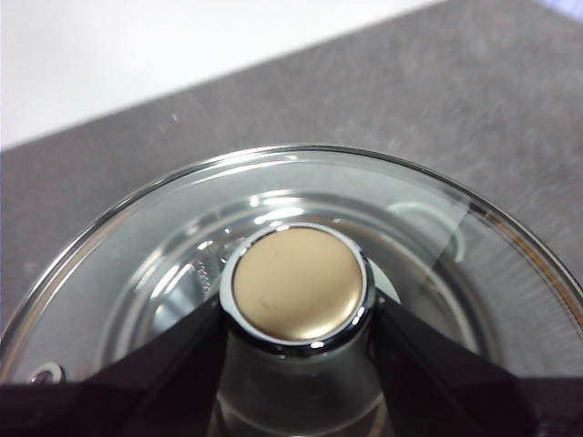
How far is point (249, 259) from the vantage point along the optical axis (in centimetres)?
11.3

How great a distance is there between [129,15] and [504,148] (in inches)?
20.43

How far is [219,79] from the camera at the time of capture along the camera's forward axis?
2.169 feet

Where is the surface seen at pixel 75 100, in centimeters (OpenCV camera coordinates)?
(-30.3, -16.1, 56.5)

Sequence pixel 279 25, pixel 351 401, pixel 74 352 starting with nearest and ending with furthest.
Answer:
pixel 351 401 < pixel 74 352 < pixel 279 25

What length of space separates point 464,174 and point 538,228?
108 millimetres

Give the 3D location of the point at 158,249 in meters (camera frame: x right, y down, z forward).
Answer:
(-0.064, 0.014, 0.189)

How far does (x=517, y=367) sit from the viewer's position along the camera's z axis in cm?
17.4

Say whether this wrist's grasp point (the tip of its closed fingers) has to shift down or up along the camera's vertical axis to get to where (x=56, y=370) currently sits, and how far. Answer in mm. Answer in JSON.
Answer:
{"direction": "down", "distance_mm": 30}

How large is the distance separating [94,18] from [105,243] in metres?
0.444

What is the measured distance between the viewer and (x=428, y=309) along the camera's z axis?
0.600ft

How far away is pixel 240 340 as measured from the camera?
107mm

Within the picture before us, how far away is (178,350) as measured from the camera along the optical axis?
0.299ft

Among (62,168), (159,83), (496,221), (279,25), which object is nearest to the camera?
(496,221)

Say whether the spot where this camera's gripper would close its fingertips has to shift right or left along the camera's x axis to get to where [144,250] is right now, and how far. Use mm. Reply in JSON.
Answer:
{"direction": "left", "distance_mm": 70}

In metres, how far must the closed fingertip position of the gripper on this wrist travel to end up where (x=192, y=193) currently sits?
0.092

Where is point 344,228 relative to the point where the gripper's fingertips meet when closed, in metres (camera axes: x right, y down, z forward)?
(0.022, -0.023, 0.065)

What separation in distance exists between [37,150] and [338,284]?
58.5 cm

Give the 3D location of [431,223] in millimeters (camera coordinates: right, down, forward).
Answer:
(61, 2, 191)

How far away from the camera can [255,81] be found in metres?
0.659

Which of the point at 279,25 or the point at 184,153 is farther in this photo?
the point at 279,25

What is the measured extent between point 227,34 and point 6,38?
0.928 ft

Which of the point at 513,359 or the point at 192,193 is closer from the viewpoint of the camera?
the point at 513,359

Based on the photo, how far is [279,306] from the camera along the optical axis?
10.4 centimetres

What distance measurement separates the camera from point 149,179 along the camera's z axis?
52.1 centimetres

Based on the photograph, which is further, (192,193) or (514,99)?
(514,99)

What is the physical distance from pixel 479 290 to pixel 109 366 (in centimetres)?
15.2
